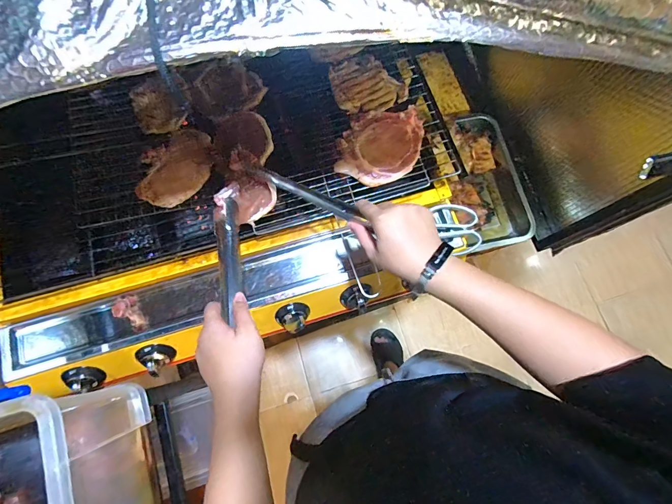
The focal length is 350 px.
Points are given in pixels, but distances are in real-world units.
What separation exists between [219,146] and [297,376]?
100.4cm

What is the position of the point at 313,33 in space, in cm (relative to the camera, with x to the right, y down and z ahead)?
(-1.8, -17.9, 28.8)

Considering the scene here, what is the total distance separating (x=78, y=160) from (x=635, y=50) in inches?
28.75

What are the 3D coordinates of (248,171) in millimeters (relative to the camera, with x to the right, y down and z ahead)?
(-137, -126, 551)

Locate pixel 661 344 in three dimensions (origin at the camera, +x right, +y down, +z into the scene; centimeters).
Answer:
(126.9, 36.2, 137.6)

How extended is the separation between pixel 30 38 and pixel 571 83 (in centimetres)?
75.7

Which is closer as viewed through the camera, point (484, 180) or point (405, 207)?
point (405, 207)

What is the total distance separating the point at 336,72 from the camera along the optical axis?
1.982 feet

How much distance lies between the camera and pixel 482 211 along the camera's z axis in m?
0.752

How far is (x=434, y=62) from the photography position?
87.3 centimetres

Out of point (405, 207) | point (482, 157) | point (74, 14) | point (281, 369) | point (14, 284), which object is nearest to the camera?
point (74, 14)

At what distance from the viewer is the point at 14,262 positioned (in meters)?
0.562

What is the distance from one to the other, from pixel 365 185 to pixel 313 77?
216 mm

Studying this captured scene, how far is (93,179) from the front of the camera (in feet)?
1.878

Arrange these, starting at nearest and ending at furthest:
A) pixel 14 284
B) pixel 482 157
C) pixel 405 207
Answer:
pixel 405 207
pixel 14 284
pixel 482 157

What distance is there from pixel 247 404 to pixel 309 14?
0.378 m

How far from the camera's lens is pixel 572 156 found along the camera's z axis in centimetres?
67.5

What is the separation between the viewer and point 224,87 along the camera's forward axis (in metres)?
0.604

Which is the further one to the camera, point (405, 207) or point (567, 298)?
point (567, 298)

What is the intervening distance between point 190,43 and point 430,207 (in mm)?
453

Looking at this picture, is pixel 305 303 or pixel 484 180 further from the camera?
pixel 484 180

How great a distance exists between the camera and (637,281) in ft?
4.689

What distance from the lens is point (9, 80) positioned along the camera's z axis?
0.866 ft
